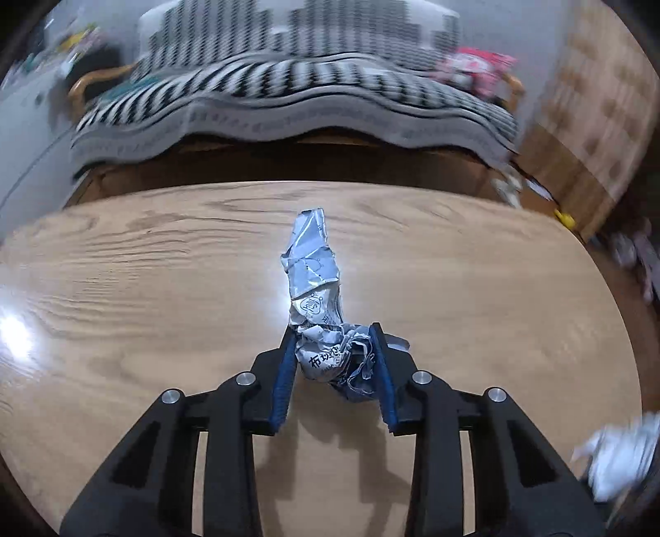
Less than 2 inches between the lens and the point at 126,355?
=> Nope.
Less than 10 inches between the lens and the wooden table at 124,289?
=> Yep.
Less than 2.3 inches between the lens and the crumpled silver printed wrapper at 312,264?
=> Nope.
Less than 10 inches between the lens and the point at 350,67?
=> Nope.
Less than 20 inches between the lens and the point at 453,202?
=> Yep.
